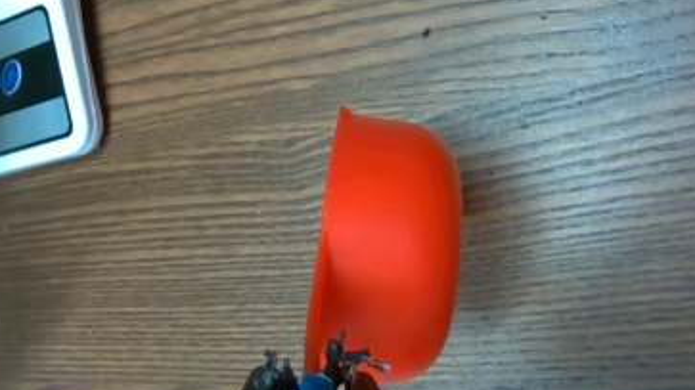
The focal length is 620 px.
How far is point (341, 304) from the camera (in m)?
0.120
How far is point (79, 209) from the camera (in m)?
0.273
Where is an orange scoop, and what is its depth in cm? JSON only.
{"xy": [389, 226], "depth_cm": 12.0}
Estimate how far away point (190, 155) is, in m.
0.250
